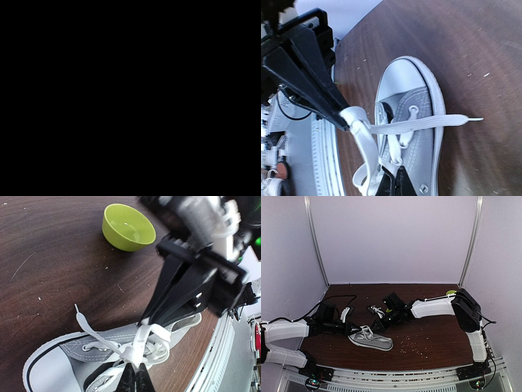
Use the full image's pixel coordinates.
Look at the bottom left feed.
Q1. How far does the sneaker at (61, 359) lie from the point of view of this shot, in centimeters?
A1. 11.1 cm

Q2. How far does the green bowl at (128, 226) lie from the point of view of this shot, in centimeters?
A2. 27.8 cm

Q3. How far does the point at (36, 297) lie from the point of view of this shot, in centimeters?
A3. 15.2 cm

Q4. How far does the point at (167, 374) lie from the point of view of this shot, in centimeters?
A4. 22.0 cm

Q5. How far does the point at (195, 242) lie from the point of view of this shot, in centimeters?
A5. 7.5 cm

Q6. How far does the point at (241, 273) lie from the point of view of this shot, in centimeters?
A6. 9.1 cm

